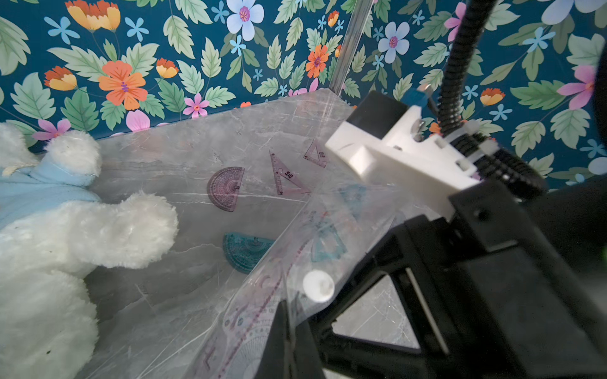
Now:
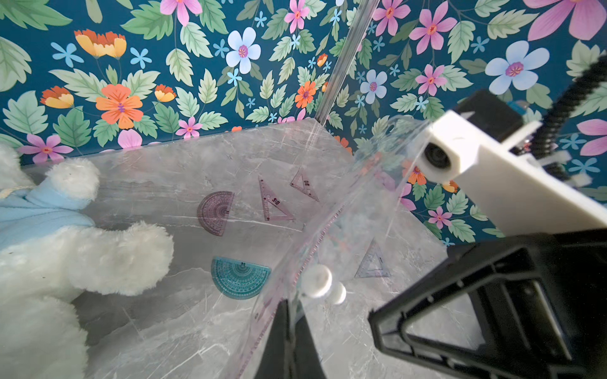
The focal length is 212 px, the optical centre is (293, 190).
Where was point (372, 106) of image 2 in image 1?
[393, 65]
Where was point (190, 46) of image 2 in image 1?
[187, 12]
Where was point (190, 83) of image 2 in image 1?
[191, 55]
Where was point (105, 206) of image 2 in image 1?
[115, 186]
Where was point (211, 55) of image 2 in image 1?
[211, 21]
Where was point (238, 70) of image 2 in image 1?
[241, 37]
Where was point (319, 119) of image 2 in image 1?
[333, 89]
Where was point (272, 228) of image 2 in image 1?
[286, 202]
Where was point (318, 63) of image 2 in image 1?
[329, 23]
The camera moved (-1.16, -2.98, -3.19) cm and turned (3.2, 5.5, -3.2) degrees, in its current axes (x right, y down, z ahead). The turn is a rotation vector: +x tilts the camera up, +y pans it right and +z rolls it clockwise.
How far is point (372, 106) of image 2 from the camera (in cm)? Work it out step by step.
Match in image 1: (393, 65)
Lens distortion: small, but non-square pixels can throw off triangulation
Estimated depth ≈ 67.6 cm
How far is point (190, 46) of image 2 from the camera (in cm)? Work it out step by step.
Match in image 1: (187, 12)
Lens distortion: small, but non-square pixels can throw off triangulation
Estimated depth ≈ 41.1 cm
